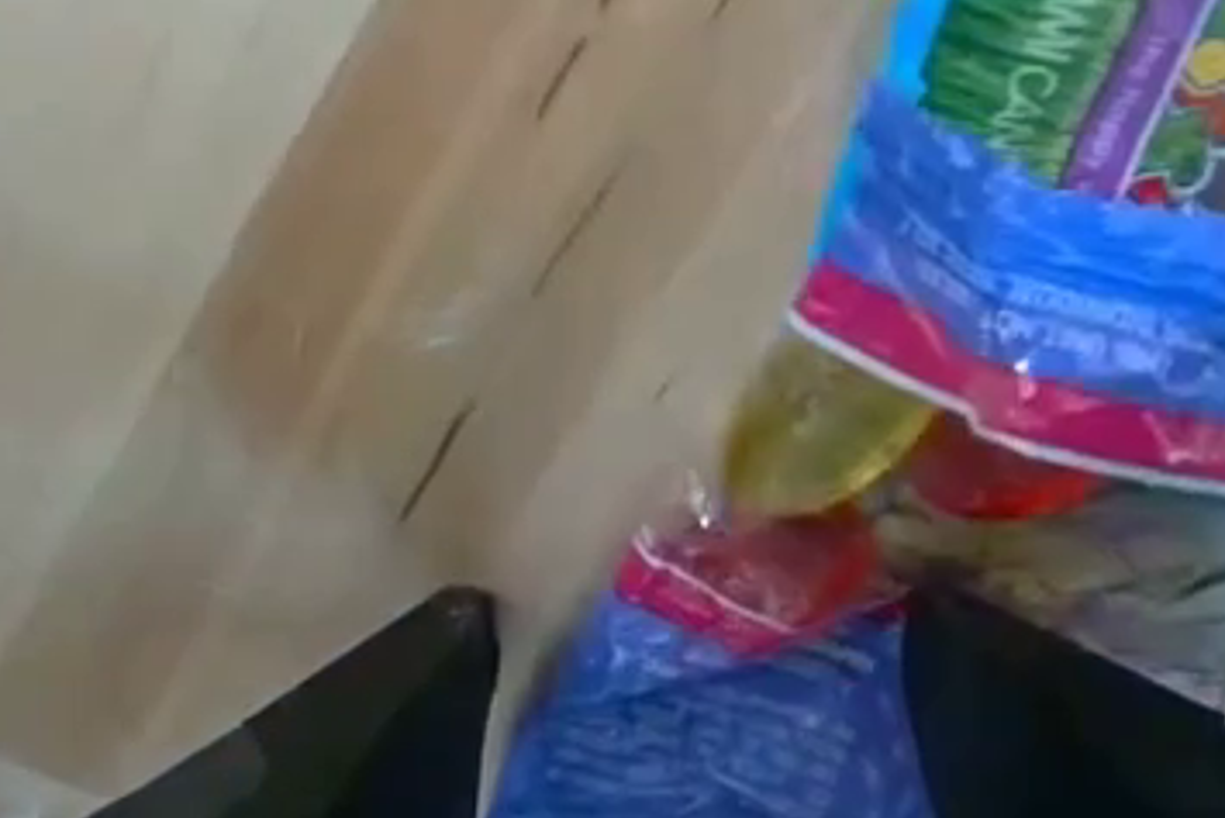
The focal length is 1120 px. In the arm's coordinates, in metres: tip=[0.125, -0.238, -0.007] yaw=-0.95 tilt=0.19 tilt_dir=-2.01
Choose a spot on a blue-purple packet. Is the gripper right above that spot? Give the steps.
Blue-purple packet: pixel (698, 785)
Where the gripper would land: (699, 630)
Error right in the picture ≈ 0.000 m
Error up in the picture ≈ -0.017 m
Picture right, in the arm's axes = (cos(yaw), sin(yaw)) = (cos(-0.95), sin(-0.95)) = (0.582, -0.813)
Picture up, in the arm's axes = (-sin(yaw), cos(yaw)) = (0.813, 0.582)
Move = error right · picture right + error up · picture up = 0.000 · (0.582, -0.813) + (-0.017) · (0.813, 0.582) = (-0.014, -0.010) m
New position = tip + move = (0.125, -0.238) + (-0.014, -0.010) = (0.111, -0.248) m
Length of the move = √((-0.014)² + (-0.010)²) = 0.017 m
Lined up (within 0.02 m)? 0.017 < 0.02, so yes
